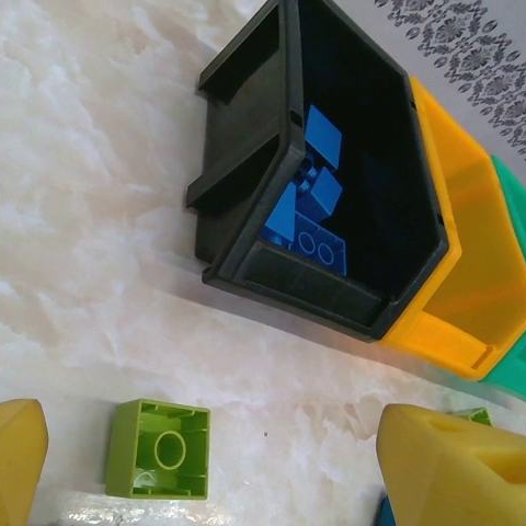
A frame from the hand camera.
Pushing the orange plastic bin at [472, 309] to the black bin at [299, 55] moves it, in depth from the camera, closer
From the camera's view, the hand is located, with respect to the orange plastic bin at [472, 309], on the left.
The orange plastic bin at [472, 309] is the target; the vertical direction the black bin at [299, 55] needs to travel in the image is down.
